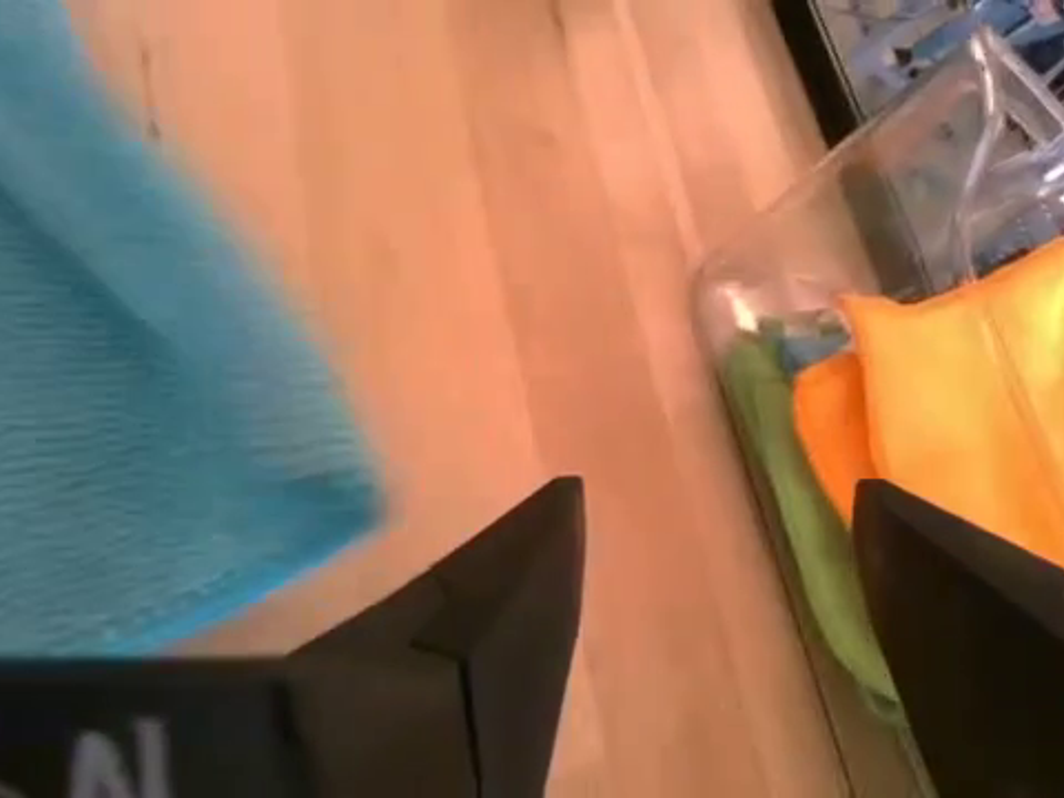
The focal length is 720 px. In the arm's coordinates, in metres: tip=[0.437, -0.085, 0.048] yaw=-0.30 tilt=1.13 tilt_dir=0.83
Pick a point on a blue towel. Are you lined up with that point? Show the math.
Blue towel: pixel (154, 475)
Spot straight below the gripper: (488, 617)
Error right in the image ≈ -0.065 m
Error up in the image ≈ 0.008 m
Image right, in the arm's axes = (cos(yaw), sin(yaw)) = (cos(-0.30), sin(-0.30)) = (0.955, -0.296)
Image up, in the arm's axes = (-sin(yaw), cos(yaw)) = (0.296, 0.955)
Move = error right · image right + error up · image up = -0.065 · (0.955, -0.296) + 0.008 · (0.296, 0.955) = (-0.060, 0.027) m
Target = tip + move = (0.437, -0.085) + (-0.060, 0.027) = (0.377, -0.058) m
Length of the move = √((-0.060)² + 0.027²) = 0.066 m
Lined up (within 0.02 m)? 0.066 ≥ 0.02, so no
